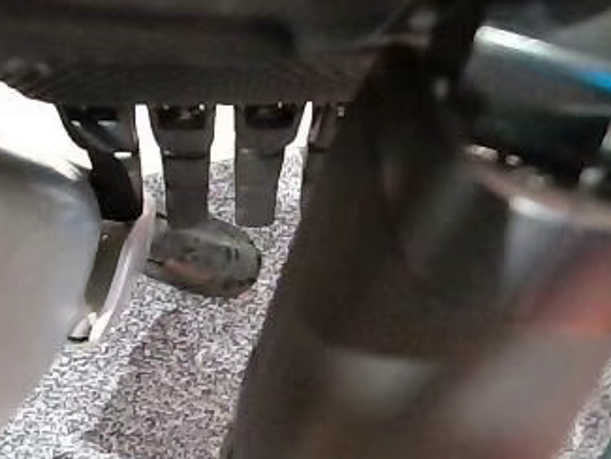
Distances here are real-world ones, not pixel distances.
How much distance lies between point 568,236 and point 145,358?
50.6 centimetres

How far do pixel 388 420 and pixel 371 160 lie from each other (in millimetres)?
37

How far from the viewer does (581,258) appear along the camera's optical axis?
66 mm

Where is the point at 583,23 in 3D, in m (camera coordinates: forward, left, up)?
(0.060, -0.027, 0.020)

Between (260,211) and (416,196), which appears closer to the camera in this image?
(416,196)

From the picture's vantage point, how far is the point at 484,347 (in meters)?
0.072

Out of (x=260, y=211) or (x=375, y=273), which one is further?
(x=260, y=211)

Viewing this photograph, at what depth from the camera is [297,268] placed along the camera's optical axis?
85 mm

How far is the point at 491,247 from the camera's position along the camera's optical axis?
0.066 m

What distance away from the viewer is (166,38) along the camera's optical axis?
0.064m

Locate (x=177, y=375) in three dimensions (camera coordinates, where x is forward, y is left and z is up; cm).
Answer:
(52.5, 12.0, -13.9)

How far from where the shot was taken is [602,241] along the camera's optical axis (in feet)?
0.213

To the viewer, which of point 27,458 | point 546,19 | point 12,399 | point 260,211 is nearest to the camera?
point 546,19

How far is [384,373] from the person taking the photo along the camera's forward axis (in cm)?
7.8

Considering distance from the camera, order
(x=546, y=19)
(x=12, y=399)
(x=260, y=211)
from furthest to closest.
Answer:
(x=260, y=211) → (x=12, y=399) → (x=546, y=19)

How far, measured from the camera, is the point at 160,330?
1.732ft

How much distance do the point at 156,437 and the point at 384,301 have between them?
504 millimetres

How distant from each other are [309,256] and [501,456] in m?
0.037

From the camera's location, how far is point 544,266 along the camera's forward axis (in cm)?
6.6

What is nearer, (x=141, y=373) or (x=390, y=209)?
(x=390, y=209)

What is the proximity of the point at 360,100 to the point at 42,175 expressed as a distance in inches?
2.75

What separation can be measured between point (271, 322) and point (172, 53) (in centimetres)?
4.7

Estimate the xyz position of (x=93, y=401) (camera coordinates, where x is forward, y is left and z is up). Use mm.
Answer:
(509, 197, -162)
